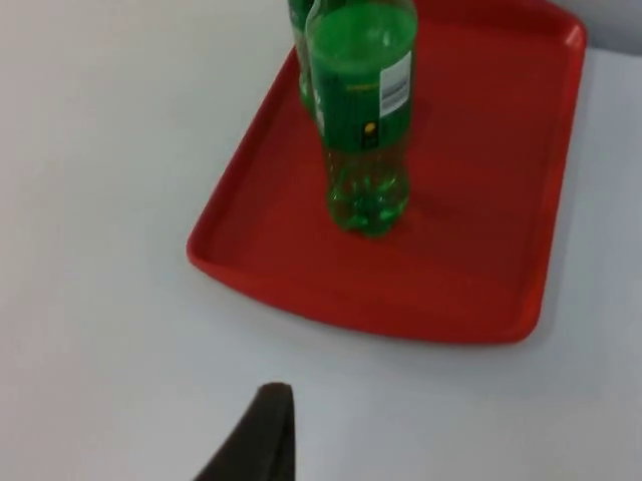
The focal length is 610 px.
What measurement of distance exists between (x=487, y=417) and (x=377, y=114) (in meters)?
0.197

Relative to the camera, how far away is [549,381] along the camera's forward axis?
0.388 metres

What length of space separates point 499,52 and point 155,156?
1.060ft

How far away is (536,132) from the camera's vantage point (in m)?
0.502

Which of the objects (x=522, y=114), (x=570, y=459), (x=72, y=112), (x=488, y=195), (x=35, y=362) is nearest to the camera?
(x=570, y=459)

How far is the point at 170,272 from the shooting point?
18.38 inches

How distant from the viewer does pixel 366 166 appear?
40.2 centimetres

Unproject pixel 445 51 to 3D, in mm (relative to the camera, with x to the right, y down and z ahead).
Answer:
(117, -192, 571)

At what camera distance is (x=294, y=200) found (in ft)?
1.605

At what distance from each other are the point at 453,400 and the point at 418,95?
0.919 ft

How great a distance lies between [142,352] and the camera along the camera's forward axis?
0.431 metres

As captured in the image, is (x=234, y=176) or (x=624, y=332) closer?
(x=624, y=332)

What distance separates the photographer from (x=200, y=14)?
0.649 m

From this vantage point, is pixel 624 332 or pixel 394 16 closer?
pixel 394 16

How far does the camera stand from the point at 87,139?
55.9cm

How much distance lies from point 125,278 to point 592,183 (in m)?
0.363

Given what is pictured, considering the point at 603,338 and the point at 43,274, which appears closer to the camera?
the point at 603,338

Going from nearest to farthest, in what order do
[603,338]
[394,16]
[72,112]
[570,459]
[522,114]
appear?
[394,16] < [570,459] < [603,338] < [522,114] < [72,112]

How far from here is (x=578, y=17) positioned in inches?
22.41

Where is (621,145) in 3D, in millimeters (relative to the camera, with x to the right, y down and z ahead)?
(239, -89, 490)

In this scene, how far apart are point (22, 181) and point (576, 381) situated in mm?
468

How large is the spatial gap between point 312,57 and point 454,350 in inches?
8.15

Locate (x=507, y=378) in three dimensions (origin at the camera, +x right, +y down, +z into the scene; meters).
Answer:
(0.119, 0.077, 0.392)
